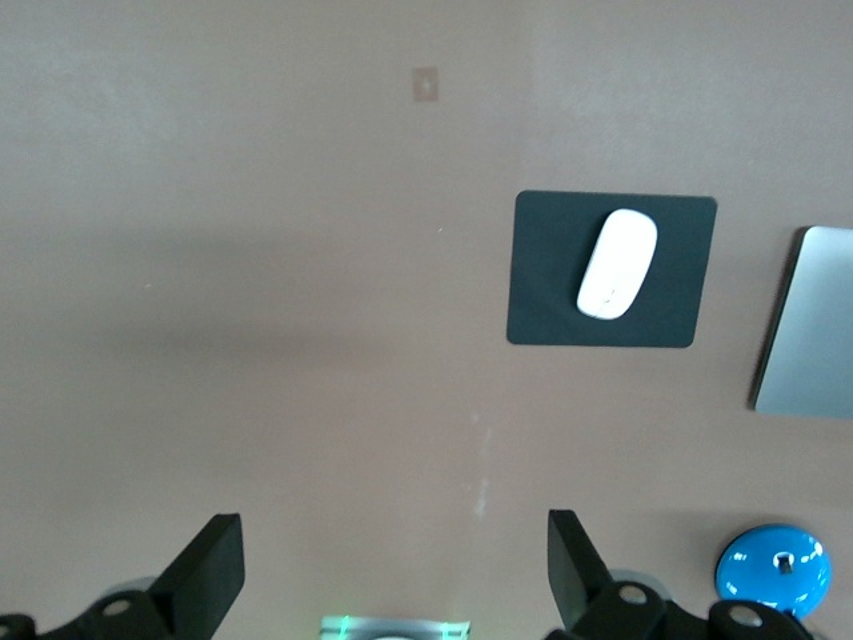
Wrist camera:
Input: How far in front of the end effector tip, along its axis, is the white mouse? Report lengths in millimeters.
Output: 359
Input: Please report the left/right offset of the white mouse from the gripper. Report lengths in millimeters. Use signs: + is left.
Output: -201
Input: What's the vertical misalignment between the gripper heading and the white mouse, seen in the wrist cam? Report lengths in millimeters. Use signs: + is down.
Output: -104
